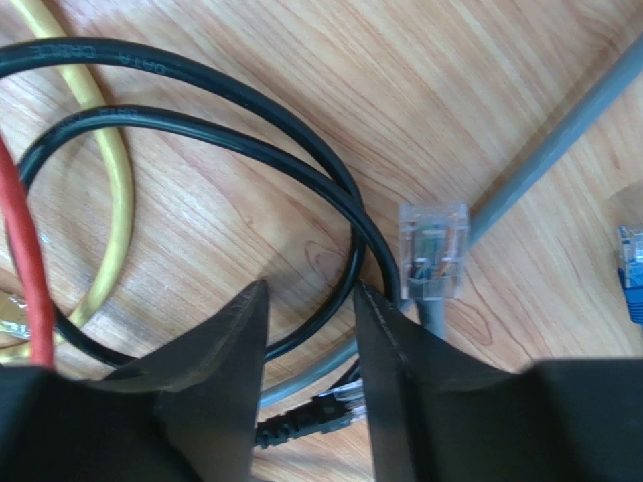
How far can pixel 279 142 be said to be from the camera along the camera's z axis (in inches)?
4.76

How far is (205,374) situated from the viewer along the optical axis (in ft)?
0.23

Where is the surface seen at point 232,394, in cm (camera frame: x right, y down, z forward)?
(-1.8, 3.1, 8.7)

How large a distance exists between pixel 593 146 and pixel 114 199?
0.14 m

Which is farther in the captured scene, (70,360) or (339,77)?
(70,360)

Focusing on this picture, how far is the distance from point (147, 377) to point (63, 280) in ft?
0.35

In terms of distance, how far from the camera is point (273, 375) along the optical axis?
0.18 metres

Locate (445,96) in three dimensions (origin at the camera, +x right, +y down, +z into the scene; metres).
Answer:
(0.032, -0.038, 0.113)

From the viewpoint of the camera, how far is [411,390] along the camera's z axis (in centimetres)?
6.3

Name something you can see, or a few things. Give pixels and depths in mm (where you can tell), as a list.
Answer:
- loose grey-cable plug [433, 246]
- loose black plug [310, 424]: 176 mm

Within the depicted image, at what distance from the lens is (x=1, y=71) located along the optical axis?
100 mm

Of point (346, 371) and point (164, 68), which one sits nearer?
point (164, 68)

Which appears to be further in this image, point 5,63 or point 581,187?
point 581,187

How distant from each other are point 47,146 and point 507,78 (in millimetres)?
125

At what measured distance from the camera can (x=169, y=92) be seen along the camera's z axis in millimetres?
113

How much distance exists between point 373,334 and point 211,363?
0.04 metres

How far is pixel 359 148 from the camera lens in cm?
12.1

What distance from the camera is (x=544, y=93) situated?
0.368 feet
